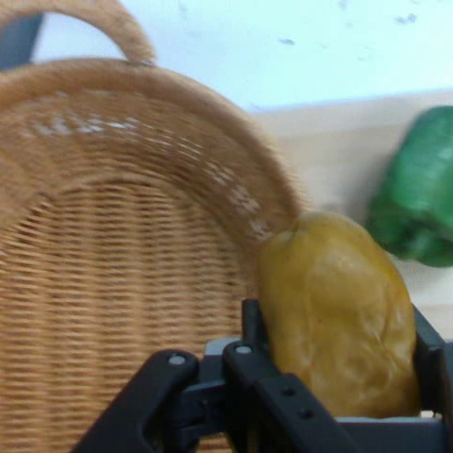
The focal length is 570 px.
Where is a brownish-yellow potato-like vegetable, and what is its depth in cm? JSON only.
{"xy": [340, 316], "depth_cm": 14.7}
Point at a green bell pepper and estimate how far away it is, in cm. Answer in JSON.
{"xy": [444, 184], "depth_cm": 30.4}
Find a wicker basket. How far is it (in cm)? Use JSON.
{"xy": [81, 283], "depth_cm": 36.4}
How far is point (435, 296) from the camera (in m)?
0.345
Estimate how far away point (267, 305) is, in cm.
15.6
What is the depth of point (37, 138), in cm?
36.2
